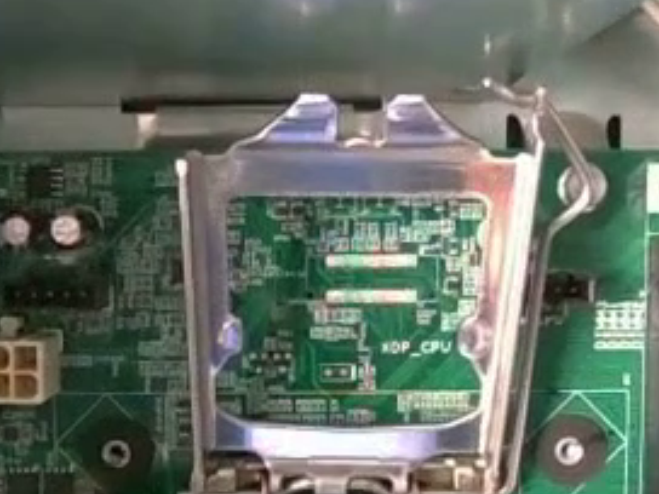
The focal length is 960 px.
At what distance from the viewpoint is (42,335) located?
14.7 cm

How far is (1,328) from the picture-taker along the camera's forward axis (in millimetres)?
150

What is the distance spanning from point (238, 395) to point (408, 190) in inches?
1.93

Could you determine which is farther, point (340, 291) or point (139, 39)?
point (340, 291)

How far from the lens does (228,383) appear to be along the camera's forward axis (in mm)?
156

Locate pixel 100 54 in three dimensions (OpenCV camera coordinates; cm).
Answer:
(-2.9, -2.4, 12.0)

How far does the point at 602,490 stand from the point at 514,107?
66 millimetres

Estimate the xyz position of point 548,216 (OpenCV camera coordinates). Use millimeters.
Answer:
(36, -5, 159)

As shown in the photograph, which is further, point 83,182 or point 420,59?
point 83,182

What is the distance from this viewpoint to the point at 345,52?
12.3 centimetres

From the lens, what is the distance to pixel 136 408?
15.5 centimetres

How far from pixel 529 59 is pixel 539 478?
7.1 cm

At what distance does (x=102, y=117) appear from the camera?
164mm

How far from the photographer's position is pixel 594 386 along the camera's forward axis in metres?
0.160

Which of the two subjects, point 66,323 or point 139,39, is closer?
point 139,39

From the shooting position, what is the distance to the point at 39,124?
0.163m

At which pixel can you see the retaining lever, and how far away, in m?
(551,228), 0.138 m

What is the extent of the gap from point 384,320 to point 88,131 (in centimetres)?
6.0
